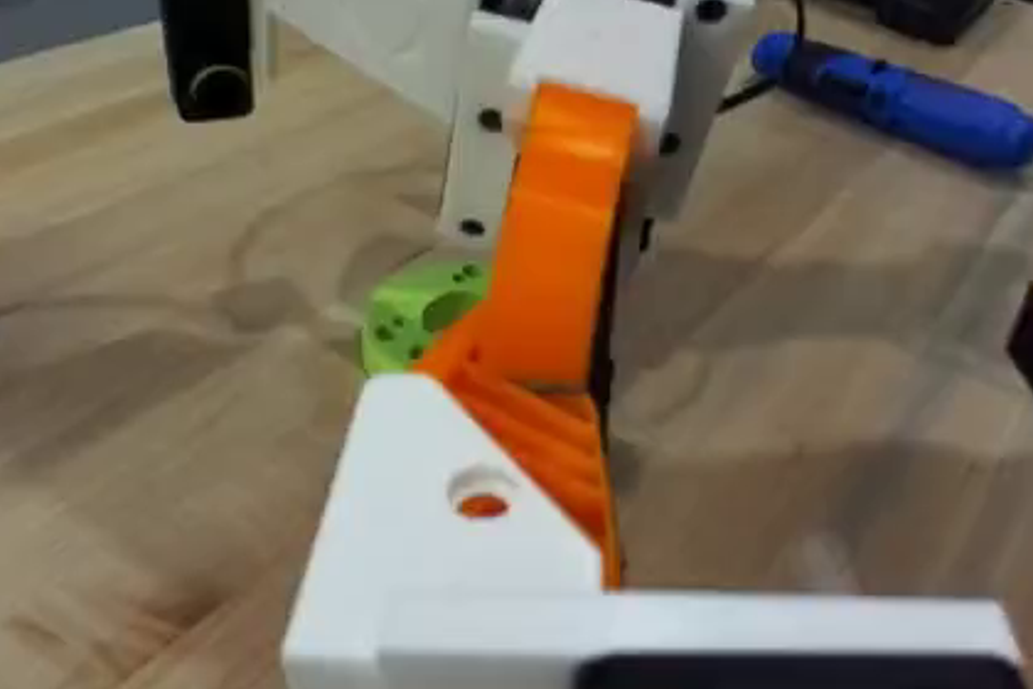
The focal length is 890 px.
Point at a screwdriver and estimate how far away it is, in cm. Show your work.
Location: (930, 111)
Edges: (900, 137), (921, 73)
Size in pixels = sqrt((921 - 900)^2 + (137 - 73)^2) = 67 px
Real size: about 4.4 cm
Distance from the camera = focal length * real size / size in pixels = 890 * 4.4 / 67 = 58.4 cm
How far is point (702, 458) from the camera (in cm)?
37.3
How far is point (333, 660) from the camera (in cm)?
9.1
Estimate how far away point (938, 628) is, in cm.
8.4
